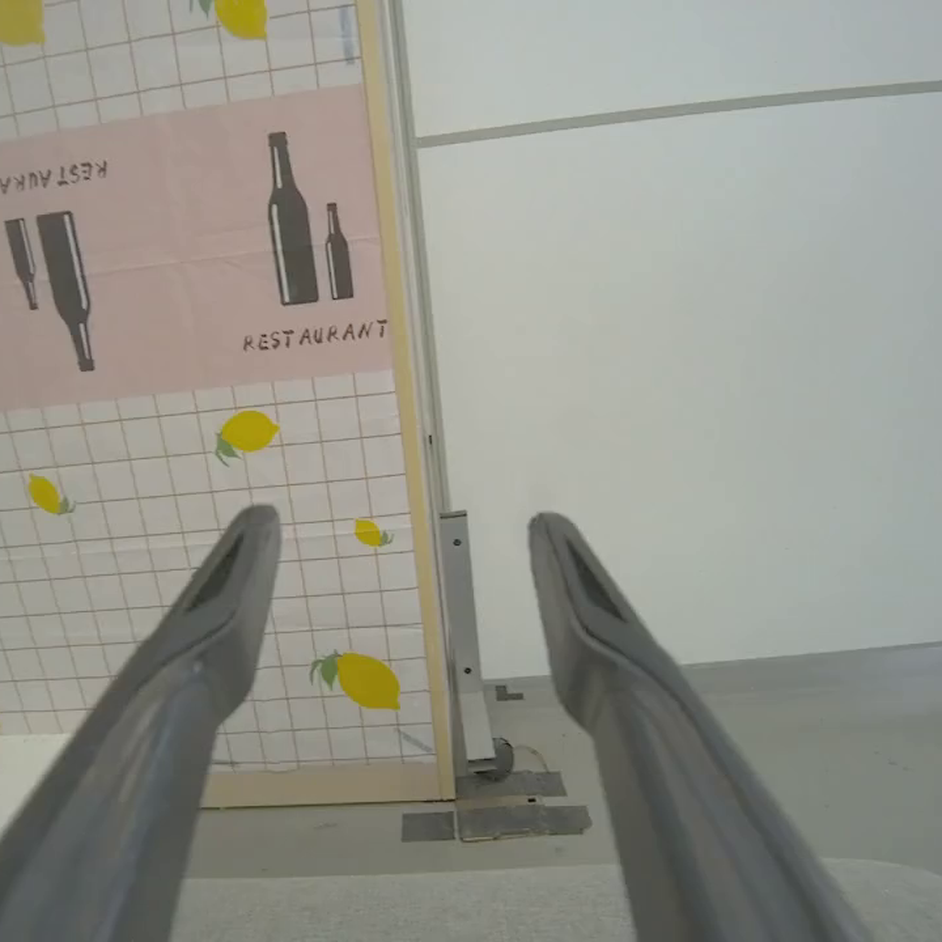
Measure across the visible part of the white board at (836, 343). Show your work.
Actual span: about 80.8 cm
Edges: (815, 105), (863, 647)
Span in the image = sqrt((863 - 815)^2 + (647 - 105)^2) = 544 px
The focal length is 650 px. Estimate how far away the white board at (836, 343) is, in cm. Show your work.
Distance = focal length * actual span / span in the image = 650 * 80.8 / 544 = 96.5 cm
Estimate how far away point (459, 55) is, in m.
0.84
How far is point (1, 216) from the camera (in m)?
0.76
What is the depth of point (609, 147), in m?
0.86
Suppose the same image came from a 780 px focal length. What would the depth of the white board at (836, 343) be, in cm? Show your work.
Distance = focal length * actual span / span in the image = 780 * 80.8 / 544 = 115.9 cm
